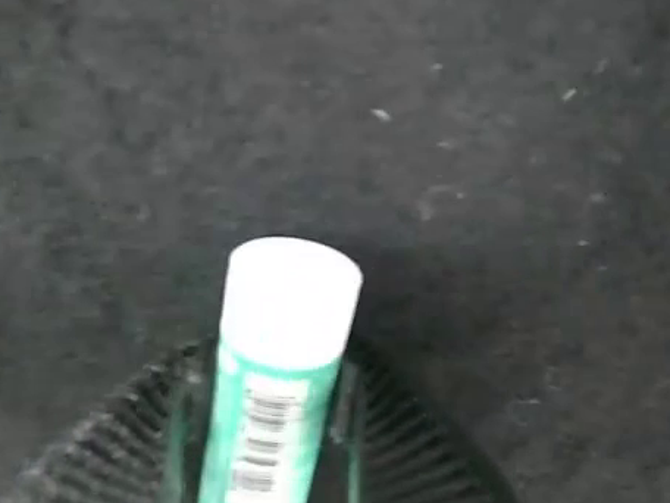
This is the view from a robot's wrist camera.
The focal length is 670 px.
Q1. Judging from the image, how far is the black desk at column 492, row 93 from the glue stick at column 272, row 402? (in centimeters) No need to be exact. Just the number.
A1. 6

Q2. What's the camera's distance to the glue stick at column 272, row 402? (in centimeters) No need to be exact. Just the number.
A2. 11

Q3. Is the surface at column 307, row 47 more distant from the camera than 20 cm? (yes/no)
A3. No.

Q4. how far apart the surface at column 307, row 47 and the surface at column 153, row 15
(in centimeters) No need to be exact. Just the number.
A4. 2

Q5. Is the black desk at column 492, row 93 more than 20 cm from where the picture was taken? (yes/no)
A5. No.

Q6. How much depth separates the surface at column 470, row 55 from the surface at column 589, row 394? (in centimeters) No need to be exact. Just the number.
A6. 3

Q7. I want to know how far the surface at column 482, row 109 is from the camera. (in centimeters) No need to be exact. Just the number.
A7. 10

